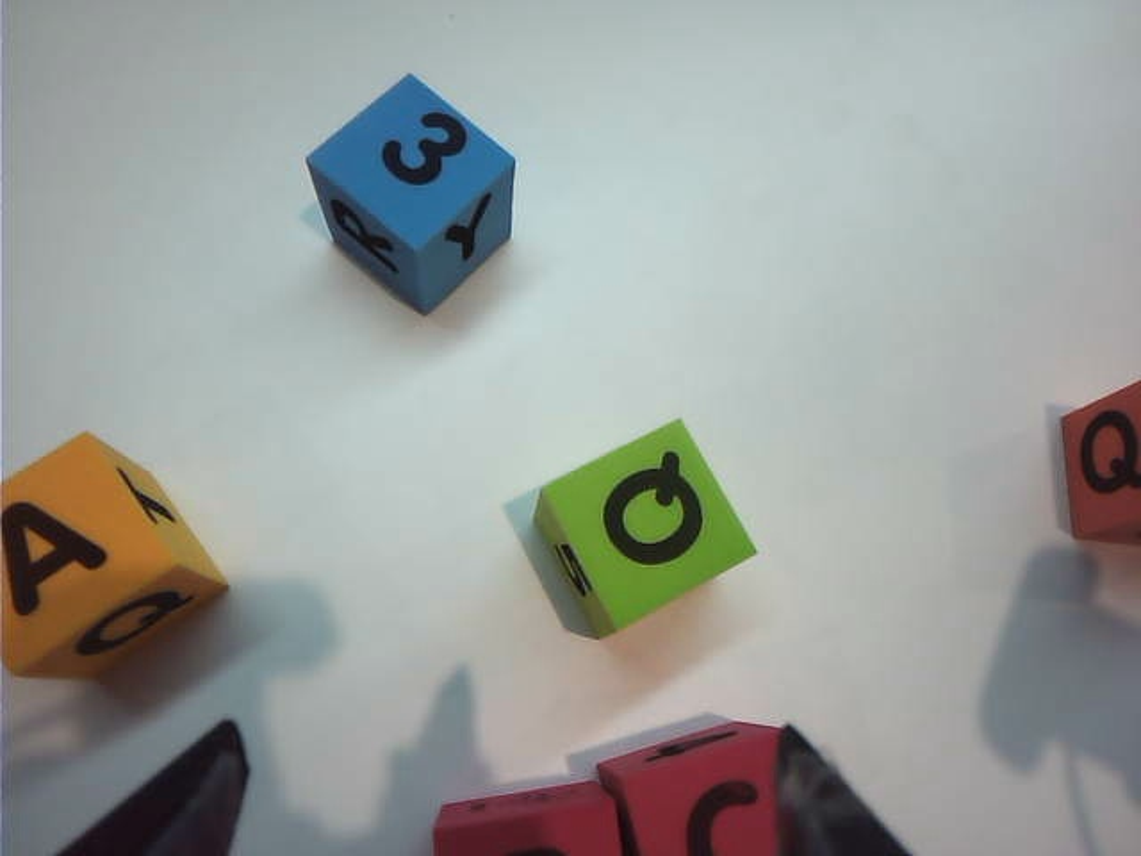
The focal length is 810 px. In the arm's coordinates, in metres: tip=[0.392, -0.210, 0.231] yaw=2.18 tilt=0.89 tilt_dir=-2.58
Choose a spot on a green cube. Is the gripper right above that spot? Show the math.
Green cube: at (639, 525)
Going straight down, the gripper lands at: (515, 752)
Offset right in the picture ≈ 0.035 m
Offset up in the picture ≈ 0.066 m
Picture right, in the arm's axes = (cos(yaw), sin(yaw)) = (cos(2.18), sin(2.18)) = (-0.572, 0.820)
Picture up, in the arm's axes = (-sin(yaw), cos(yaw)) = (-0.820, -0.572)
Move = offset right * picture right + offset up * picture up = 0.035 * (-0.572, 0.820) + 0.066 * (-0.820, -0.572) = (-0.074, -0.009) m
Target = tip + move = (0.392, -0.210) + (-0.074, -0.009) = (0.318, -0.219) m
Distance to move = sqrt((-0.074)^2 + (-0.009)^2) = 0.075 m
Lined up (within 0.02 m)? 0.075 >= 0.02, so no
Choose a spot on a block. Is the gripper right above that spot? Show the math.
Block: at (414, 186)
Going straight down, the gripper lands at: (515, 752)
Offset right in the picture ≈ -0.043 m
Offset up in the picture ≈ 0.178 m
Picture right, in the arm's axes = (cos(yaw), sin(yaw)) = (cos(2.18), sin(2.18)) = (-0.572, 0.820)
Picture up, in the arm's axes = (-sin(yaw), cos(yaw)) = (-0.820, -0.572)
Move = offset right * picture right + offset up * picture up = -0.043 * (-0.572, 0.820) + 0.178 * (-0.820, -0.572) = (-0.121, -0.137) m
Target = tip + move = (0.392, -0.210) + (-0.121, -0.137) = (0.271, -0.347) m
Distance to move = sqrt((-0.121)^2 + (-0.137)^2) = 0.183 m
Lined up (within 0.02 m)? 0.183 >= 0.02, so no
